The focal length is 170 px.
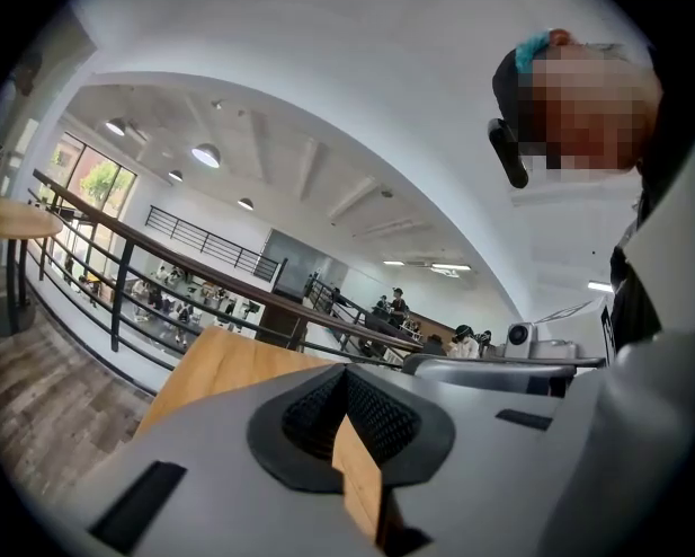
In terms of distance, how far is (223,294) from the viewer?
750.0 centimetres

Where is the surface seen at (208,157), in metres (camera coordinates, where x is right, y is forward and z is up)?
(-2.142, 1.863, 1.890)

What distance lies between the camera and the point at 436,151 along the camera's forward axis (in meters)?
1.26

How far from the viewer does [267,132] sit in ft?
9.90

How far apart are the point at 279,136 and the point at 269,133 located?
28.4 centimetres

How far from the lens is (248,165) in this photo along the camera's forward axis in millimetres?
4553

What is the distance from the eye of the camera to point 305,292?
7054 mm

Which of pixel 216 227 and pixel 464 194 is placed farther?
pixel 216 227

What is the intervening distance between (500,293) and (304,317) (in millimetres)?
2930

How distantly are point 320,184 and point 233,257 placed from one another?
13.905 feet

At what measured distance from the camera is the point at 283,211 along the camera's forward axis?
6121 mm

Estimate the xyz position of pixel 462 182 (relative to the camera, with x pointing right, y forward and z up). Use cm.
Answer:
(118.2, 142.3, 99.9)

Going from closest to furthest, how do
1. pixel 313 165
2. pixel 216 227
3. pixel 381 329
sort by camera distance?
pixel 381 329 → pixel 313 165 → pixel 216 227

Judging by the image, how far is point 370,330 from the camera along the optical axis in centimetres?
125.5

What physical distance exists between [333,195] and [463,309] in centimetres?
526.1

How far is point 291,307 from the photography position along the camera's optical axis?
1.01 metres

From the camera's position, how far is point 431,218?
145.1 centimetres

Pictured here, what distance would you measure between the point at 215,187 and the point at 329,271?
5.70 metres

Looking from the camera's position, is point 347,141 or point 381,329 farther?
point 381,329

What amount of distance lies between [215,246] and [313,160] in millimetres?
4806

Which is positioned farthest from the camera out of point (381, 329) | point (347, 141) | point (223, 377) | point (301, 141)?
point (301, 141)

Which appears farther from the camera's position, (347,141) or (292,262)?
(292,262)

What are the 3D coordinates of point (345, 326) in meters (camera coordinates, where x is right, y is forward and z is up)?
(-0.016, 1.160, -0.336)
